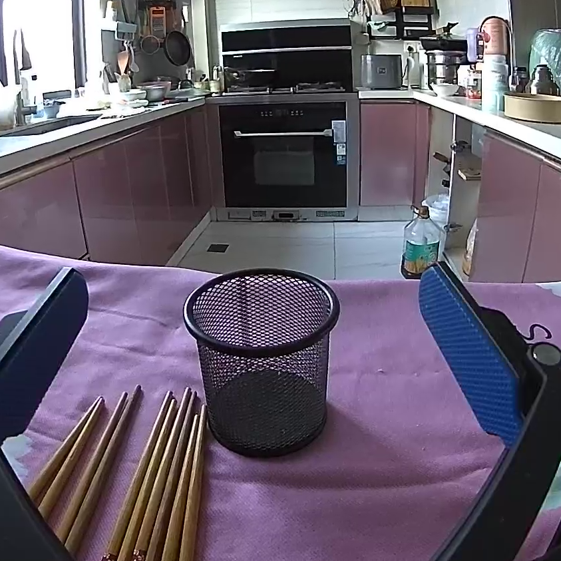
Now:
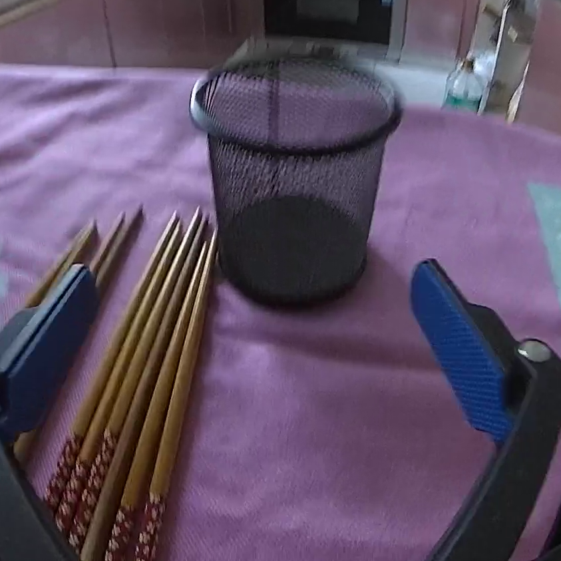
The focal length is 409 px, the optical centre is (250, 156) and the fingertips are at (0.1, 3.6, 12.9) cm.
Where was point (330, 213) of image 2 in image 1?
[294, 383]
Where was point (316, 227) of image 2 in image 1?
[284, 395]
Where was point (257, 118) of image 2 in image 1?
[231, 319]
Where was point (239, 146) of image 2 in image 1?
[220, 347]
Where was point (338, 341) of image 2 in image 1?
[309, 474]
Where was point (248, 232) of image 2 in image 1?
[231, 403]
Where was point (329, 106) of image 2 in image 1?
[285, 307]
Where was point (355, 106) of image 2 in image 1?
[305, 307]
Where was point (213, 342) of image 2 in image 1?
[211, 485]
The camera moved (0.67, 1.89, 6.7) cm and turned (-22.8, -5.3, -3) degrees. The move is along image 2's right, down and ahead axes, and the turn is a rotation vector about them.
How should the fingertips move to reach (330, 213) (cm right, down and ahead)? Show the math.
In image 1: (294, 383)
Lens distortion: too large to triangulate
Depth ≈ 15.7 cm
Right of the camera = (x - centre x) * depth / focal length = (330 - 250) * 15.7 / 409 = 3.1 cm
Down from the camera = (y - centre y) * depth / focal length = (213 - 156) * 15.7 / 409 = 2.2 cm
From the fingertips = (right, down, depth) - fingertips = (3.1, 2.2, 15.7) - (0.1, 3.6, 12.9) = (3.0, -1.4, 2.8) cm
If I closed now, would that point be between the fingertips? no
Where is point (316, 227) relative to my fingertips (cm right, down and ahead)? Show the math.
In image 1: (284, 395)
Lens distortion: too large to triangulate
Depth ≈ 16.0 cm
Right of the camera = (x - centre x) * depth / focal length = (316 - 250) * 16.0 / 409 = 2.6 cm
Down from the camera = (y - centre y) * depth / focal length = (227 - 156) * 16.0 / 409 = 2.8 cm
From the fingertips = (right, down, depth) - fingertips = (2.6, 2.8, 16.0) - (0.1, 3.6, 12.9) = (2.5, -0.8, 3.1) cm
If I closed now, would that point be between the fingertips? no
